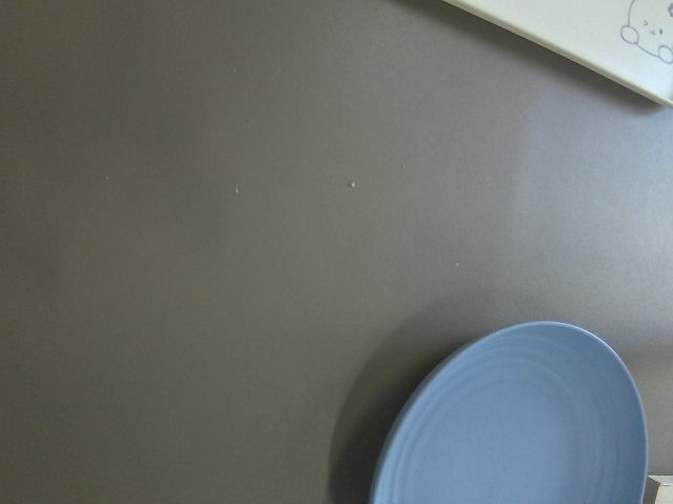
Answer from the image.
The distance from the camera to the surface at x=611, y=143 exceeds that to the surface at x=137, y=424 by 11.3 cm.
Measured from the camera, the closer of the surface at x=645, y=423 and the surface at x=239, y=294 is the surface at x=239, y=294.
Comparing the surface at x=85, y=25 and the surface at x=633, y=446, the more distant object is the surface at x=633, y=446.
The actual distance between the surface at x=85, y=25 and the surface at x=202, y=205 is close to 9.7 cm.
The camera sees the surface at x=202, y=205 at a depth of 25.0 cm.
